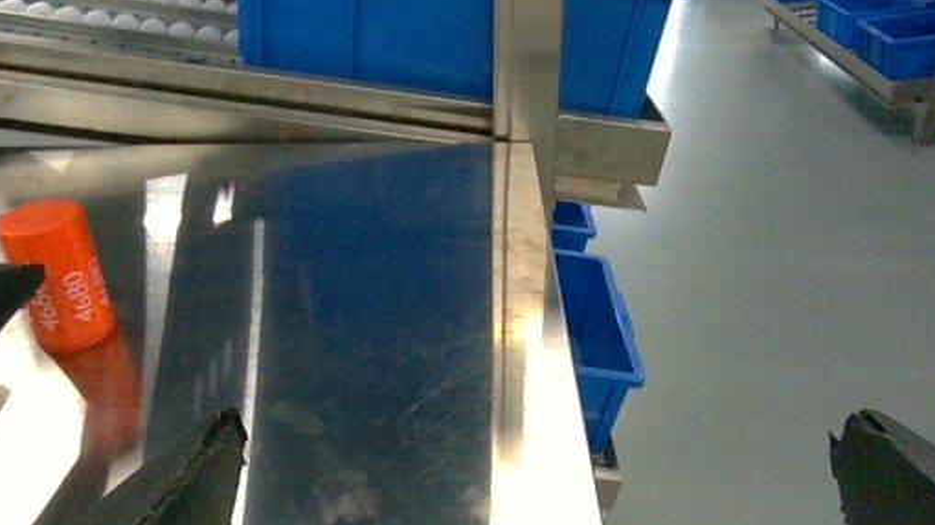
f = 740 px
[request] So is the orange capacitor seen at (x=41, y=232) left of the fingers, or right of them? Return JSON.
[reply] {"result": "left"}
[request] How far forward must the end effector still travel before its fingertips draw even with the orange capacitor seen at (x=41, y=232) in meters? Return JSON.
[reply] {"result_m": 0.284}
